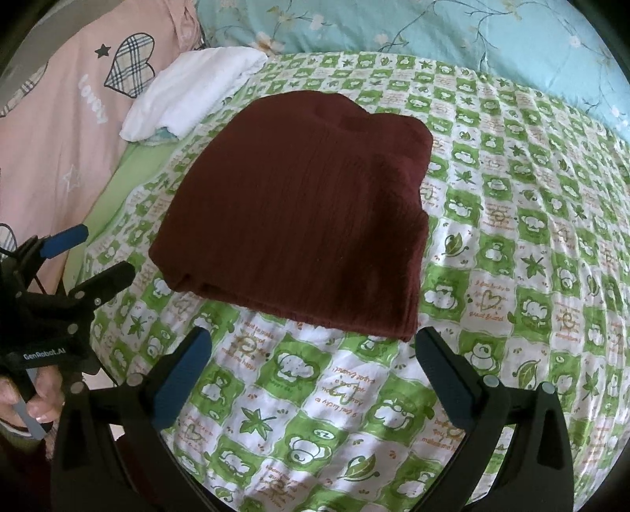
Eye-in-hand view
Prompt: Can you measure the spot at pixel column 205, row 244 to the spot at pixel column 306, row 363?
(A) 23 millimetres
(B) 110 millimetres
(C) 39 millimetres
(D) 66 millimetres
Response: (B) 110 millimetres

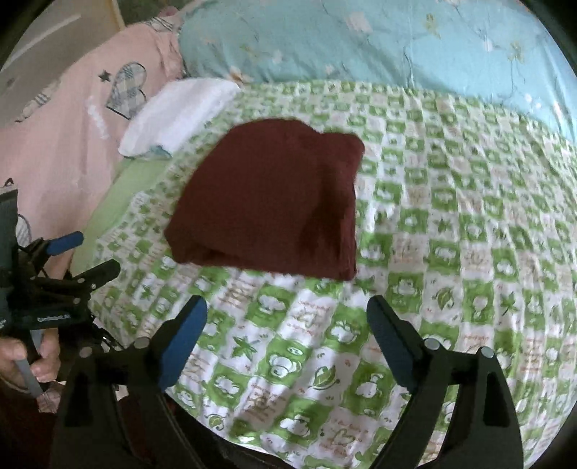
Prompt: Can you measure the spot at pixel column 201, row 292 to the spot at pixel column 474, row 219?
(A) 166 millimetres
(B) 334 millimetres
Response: (B) 334 millimetres

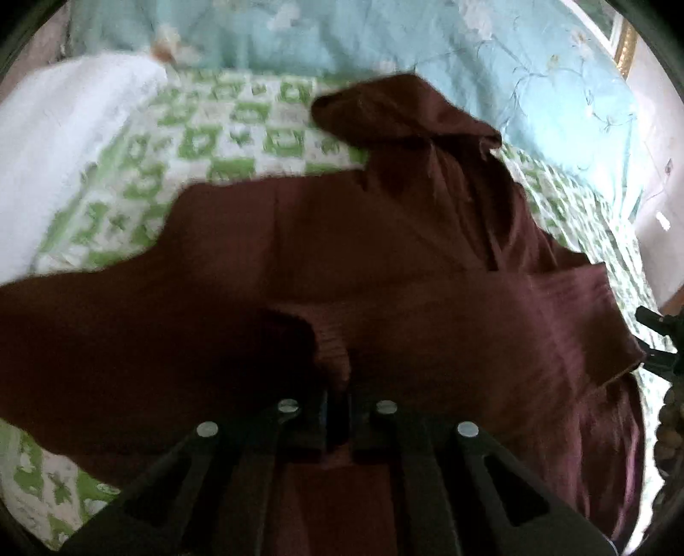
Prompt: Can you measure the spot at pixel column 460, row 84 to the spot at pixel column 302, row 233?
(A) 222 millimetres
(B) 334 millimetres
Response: (B) 334 millimetres

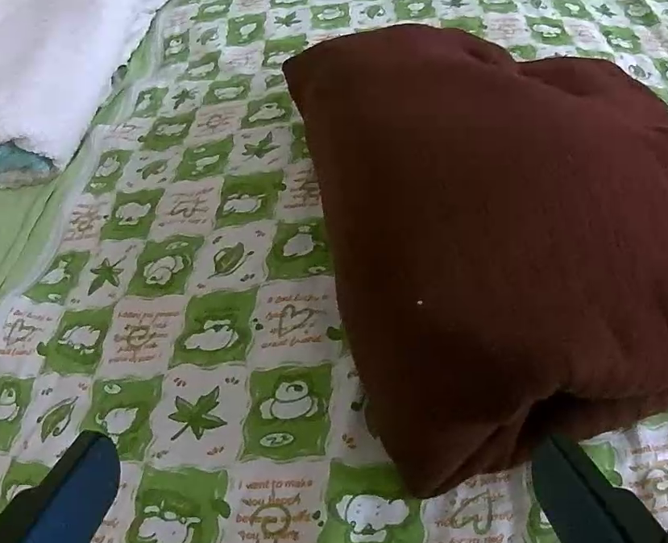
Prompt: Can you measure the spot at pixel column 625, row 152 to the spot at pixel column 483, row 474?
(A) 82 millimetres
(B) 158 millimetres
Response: (B) 158 millimetres

